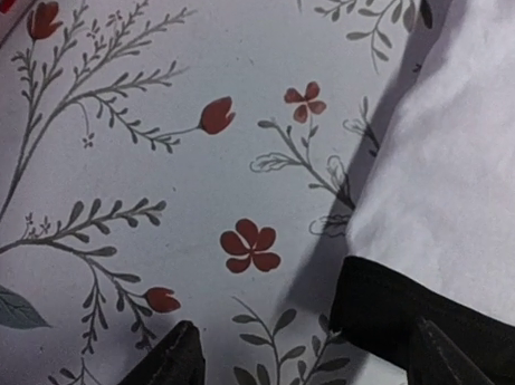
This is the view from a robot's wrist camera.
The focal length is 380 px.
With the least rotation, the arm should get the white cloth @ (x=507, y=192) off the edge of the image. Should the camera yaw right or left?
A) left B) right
A) left
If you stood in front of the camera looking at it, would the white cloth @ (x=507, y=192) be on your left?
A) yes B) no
A) yes
